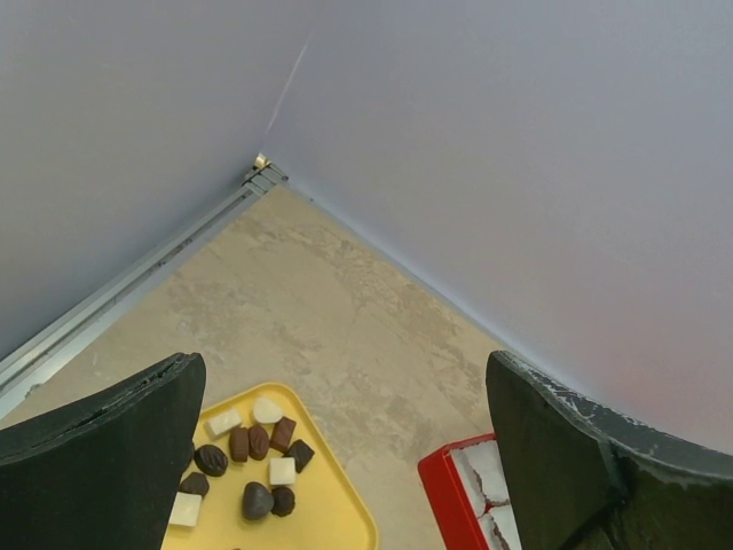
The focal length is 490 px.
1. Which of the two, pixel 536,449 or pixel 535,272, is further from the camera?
pixel 535,272
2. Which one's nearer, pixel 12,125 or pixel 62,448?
pixel 62,448
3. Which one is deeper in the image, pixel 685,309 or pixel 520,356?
pixel 520,356
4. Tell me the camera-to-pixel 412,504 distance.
574 mm
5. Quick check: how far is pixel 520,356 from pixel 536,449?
780 mm
